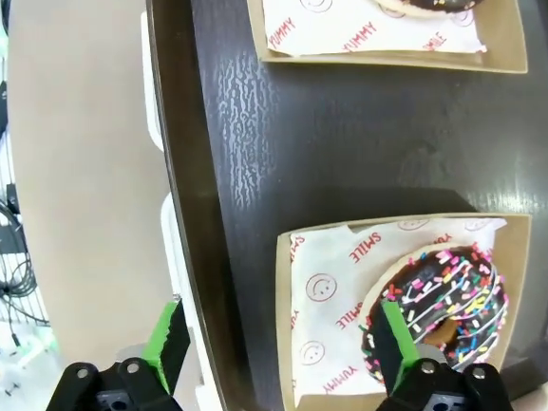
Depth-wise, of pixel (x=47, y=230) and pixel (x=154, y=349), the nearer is pixel (x=154, y=349).
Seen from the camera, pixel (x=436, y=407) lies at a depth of 3.2 in.
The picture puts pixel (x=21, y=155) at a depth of 15.5 in.
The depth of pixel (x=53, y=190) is 15.8 in.
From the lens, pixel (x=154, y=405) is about 2.9 in away.
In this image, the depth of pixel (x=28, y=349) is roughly 22.3 in.
